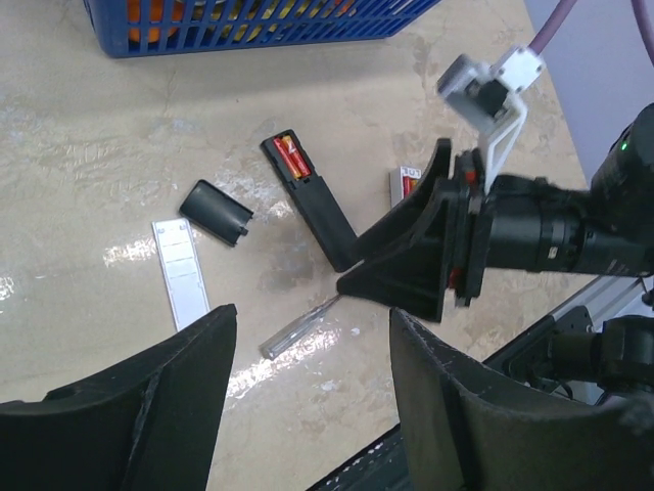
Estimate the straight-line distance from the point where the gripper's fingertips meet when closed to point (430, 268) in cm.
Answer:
13.8

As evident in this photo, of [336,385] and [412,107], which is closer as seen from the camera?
[336,385]

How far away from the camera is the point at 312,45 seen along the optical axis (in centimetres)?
43.4

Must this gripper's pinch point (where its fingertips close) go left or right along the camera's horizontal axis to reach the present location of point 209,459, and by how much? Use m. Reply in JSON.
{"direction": "left", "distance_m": 0.028}

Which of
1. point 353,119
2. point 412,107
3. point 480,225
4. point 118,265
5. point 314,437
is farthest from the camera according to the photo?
point 412,107

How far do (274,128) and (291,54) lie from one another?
9.0 cm

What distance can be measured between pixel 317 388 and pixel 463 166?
0.243m

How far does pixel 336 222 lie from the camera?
0.399m

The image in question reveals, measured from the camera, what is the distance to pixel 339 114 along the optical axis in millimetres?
438

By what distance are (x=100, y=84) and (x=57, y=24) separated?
0.176 feet

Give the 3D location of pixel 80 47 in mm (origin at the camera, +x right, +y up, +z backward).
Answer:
(-206, 163, -320)

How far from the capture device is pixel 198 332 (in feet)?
0.359

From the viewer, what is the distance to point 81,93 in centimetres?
31.6

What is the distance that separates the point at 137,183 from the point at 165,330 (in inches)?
4.83

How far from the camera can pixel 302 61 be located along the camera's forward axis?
0.424 meters

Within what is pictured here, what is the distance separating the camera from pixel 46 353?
279 millimetres

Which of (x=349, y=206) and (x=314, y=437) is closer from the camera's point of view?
(x=314, y=437)

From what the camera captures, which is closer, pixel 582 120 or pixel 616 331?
pixel 616 331

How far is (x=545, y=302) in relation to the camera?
0.564 meters

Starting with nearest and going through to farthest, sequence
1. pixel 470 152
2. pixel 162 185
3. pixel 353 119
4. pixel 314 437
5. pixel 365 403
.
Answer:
pixel 470 152 < pixel 162 185 < pixel 314 437 < pixel 365 403 < pixel 353 119

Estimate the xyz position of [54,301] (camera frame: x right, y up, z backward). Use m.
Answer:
(-0.203, -0.038, -0.286)

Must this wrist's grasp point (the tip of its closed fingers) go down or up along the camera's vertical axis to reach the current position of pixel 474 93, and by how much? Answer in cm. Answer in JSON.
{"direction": "up", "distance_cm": 11.0}

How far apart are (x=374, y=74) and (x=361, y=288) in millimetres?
297

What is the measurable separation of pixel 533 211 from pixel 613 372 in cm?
30.5

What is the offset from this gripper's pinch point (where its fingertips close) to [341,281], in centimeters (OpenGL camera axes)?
(1.4, 0.0, -15.0)

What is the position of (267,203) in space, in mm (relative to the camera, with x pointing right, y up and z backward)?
(-63, 43, -379)

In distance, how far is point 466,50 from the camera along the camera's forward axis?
0.565 meters
